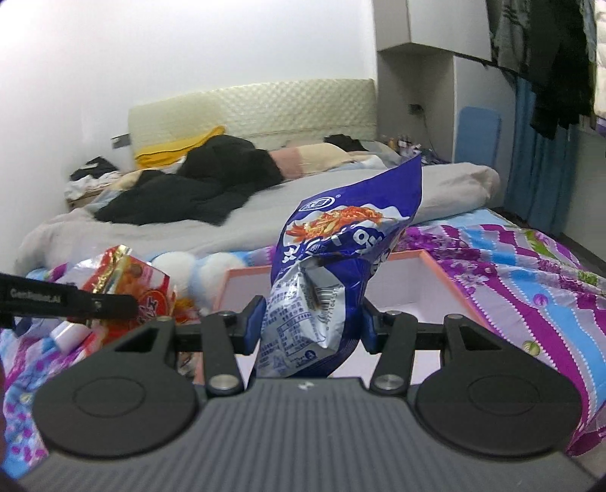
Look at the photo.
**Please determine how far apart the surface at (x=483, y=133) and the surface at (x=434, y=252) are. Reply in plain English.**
Best guess: 52.4in.

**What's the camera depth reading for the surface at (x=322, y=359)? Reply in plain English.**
Around 4.1in.

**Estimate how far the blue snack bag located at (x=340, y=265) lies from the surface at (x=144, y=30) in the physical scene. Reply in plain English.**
Roughly 93.1in in a straight line.

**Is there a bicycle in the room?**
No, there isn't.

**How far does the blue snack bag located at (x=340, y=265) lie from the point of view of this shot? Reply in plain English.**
Depth: 4.8in.

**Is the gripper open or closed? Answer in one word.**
Closed

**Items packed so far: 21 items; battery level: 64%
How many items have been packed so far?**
So far, 21 items have been packed.

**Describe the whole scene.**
A dark gripper holds a blue snack bag in front of a pale box with a pinkish rim, which rests on a colourful patterned cloth. A red and gold package is on the left near another dark gripper arm. Behind them is a bed with a padded headboard and dark and yellow fabrics on it, and clothes hang at the upper right.

